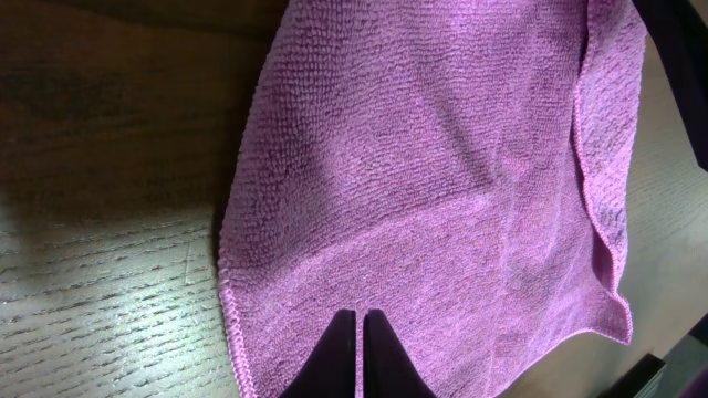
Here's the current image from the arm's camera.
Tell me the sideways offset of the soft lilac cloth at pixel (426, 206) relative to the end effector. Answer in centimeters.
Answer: 2.9 right
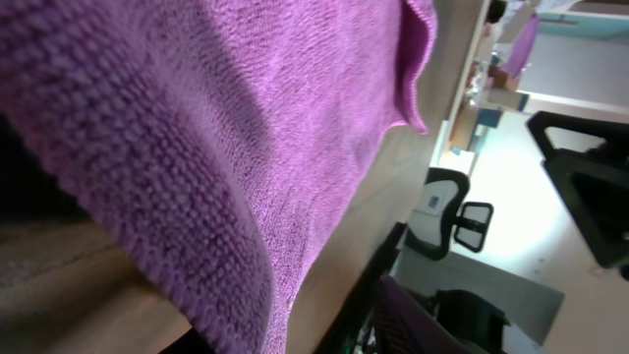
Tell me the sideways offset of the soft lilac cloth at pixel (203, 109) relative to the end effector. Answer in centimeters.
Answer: 2.7 left
